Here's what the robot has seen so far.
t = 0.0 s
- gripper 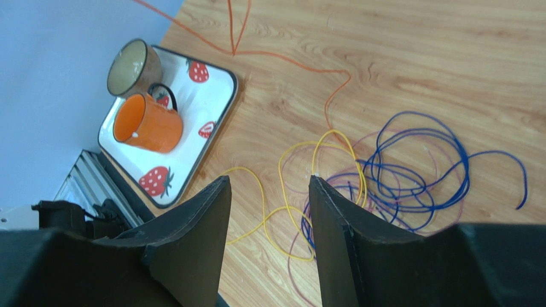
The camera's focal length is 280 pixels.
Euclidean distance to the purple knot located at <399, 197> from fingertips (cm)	20.7
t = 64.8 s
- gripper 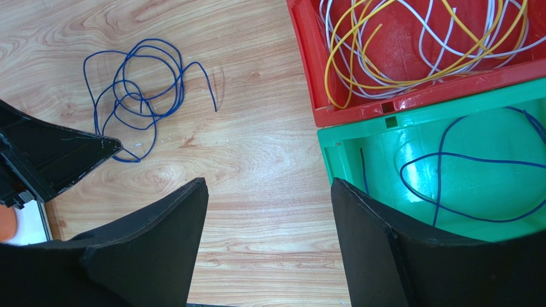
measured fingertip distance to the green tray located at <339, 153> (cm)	9.4
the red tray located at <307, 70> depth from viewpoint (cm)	23.3
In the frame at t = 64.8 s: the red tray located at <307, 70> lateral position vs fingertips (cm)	3.3 to the right
